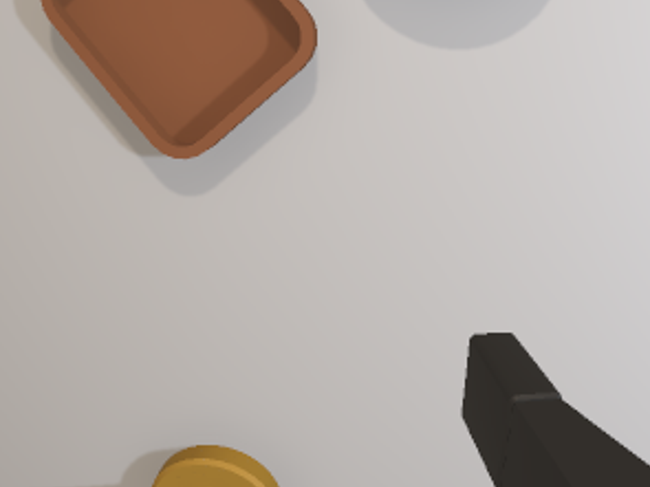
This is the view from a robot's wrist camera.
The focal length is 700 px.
As far as I can tell, the tray near 177,14 is 373 millimetres from the camera.
As far as I can tell, the spot at 631,3 is 349 millimetres from the camera.
As far as I can tell, the spot at 309,155 is 392 millimetres from the camera.
As far as I can tell, the spot at 34,199 is 417 millimetres from the camera.
As far as I can tell, the spot at 521,159 is 381 millimetres from the camera.
As far as I can tell, the spot at 27,98 is 399 millimetres from the camera.
